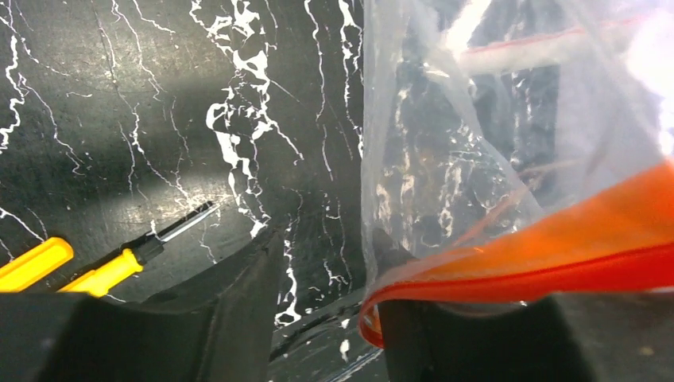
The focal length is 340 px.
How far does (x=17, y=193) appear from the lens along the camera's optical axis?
0.209m

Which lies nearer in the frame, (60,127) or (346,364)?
(60,127)

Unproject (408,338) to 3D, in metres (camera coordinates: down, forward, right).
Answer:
(0.035, 0.084, 0.019)

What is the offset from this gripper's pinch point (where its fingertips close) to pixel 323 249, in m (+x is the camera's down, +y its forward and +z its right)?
(0.037, 0.195, -0.005)

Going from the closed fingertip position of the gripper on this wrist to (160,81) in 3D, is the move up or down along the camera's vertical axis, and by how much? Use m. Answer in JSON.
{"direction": "up", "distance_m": 0.097}

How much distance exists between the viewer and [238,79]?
0.269 m

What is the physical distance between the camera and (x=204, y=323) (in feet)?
0.197

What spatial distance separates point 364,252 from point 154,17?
0.282m

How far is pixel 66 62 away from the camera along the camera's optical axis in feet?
0.688

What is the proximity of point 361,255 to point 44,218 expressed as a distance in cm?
27.2

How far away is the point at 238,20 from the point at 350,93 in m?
0.118

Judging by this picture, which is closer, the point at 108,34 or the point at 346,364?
the point at 108,34

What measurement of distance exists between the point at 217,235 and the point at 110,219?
77mm

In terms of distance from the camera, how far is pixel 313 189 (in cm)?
32.5

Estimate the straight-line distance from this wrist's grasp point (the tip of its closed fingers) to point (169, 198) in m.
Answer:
0.161

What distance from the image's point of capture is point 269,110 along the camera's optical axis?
0.941 ft

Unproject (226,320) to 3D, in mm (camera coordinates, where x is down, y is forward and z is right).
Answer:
(27, 73, -22)

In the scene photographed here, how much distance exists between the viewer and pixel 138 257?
0.241 metres

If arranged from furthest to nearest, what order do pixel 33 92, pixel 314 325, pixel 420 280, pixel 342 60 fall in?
pixel 314 325 → pixel 342 60 → pixel 33 92 → pixel 420 280

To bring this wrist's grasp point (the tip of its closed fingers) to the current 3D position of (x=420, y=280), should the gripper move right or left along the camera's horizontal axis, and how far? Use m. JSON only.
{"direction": "right", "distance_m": 0.025}

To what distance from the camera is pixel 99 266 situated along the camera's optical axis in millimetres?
239

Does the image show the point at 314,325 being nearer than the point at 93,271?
No

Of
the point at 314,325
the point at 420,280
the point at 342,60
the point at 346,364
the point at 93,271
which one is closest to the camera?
the point at 420,280

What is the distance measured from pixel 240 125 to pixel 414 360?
0.238 metres

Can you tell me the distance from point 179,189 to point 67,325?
24.4 centimetres

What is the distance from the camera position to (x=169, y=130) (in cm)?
24.9

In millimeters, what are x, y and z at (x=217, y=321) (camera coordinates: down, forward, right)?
(25, 67, -22)
